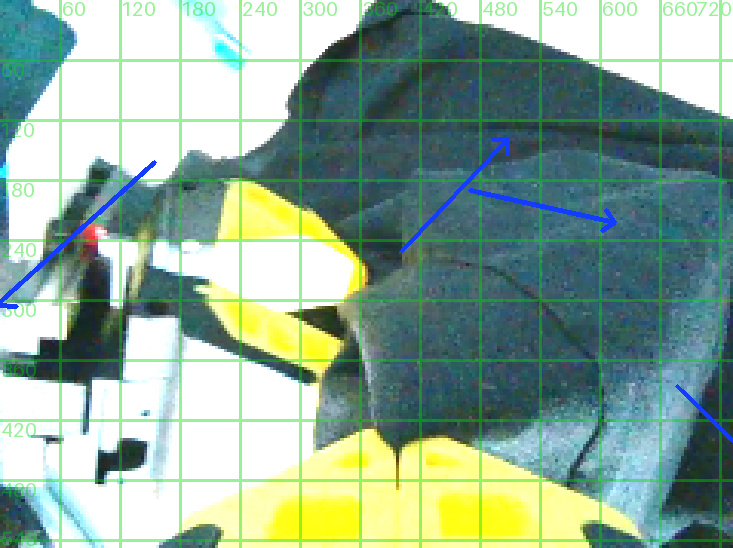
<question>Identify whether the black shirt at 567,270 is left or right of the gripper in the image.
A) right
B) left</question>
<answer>A</answer>
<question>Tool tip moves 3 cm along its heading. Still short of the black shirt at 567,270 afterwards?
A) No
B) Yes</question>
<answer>B</answer>
